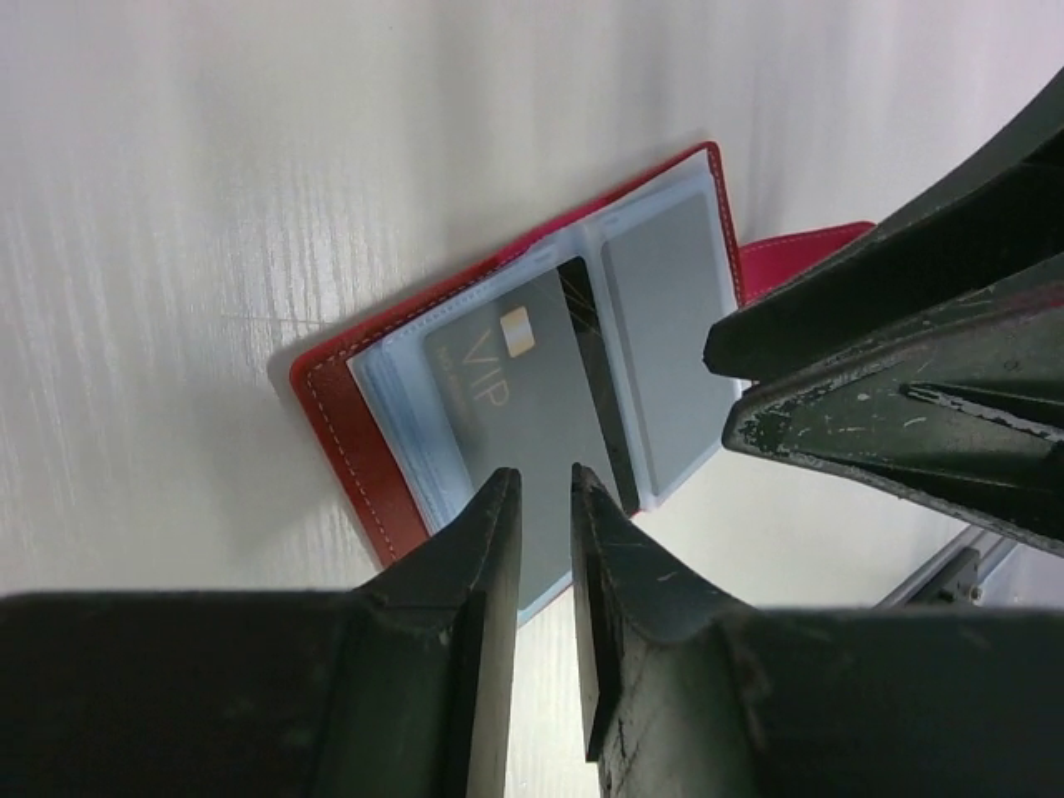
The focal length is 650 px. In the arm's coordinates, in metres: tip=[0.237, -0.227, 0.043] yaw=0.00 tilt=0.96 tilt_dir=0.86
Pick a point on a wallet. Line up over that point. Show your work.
Wallet: pixel (552, 356)
Going straight down, the gripper lands at: (481, 461)
Gap right in the image ≈ 0.023 m
Gap up in the image ≈ 0.025 m
Image right, in the arm's axes = (cos(yaw), sin(yaw)) = (cos(0.00), sin(0.00)) = (1.000, 0.000)
Image up, in the arm's axes = (-sin(yaw), cos(yaw)) = (0.000, 1.000)
Move = gap right × image right + gap up × image up = 0.023 × (1.000, 0.000) + 0.025 × (0.000, 1.000) = (0.023, 0.025) m
New position = tip + move = (0.237, -0.227) + (0.023, 0.025) = (0.260, -0.202) m
Length of the move = √(0.023² + 0.025²) = 0.034 m
Lined up to begin with (within 0.02 m)? 0.034 ≥ 0.02, so no
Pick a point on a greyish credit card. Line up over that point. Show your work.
Greyish credit card: pixel (516, 361)
Going straight down, the gripper lands at: (481, 461)
Gap right in the image ≈ 0.011 m
Gap up in the image ≈ 0.025 m
Image right, in the arm's axes = (cos(yaw), sin(yaw)) = (cos(0.00), sin(0.00)) = (1.000, 0.000)
Image up, in the arm's axes = (-sin(yaw), cos(yaw)) = (0.000, 1.000)
Move = gap right × image right + gap up × image up = 0.011 × (1.000, 0.000) + 0.025 × (0.000, 1.000) = (0.011, 0.025) m
New position = tip + move = (0.237, -0.227) + (0.011, 0.025) = (0.248, -0.202) m
Length of the move = √(0.011² + 0.025²) = 0.027 m
Lined up to begin with (within 0.02 m)? 0.027 ≥ 0.02, so no
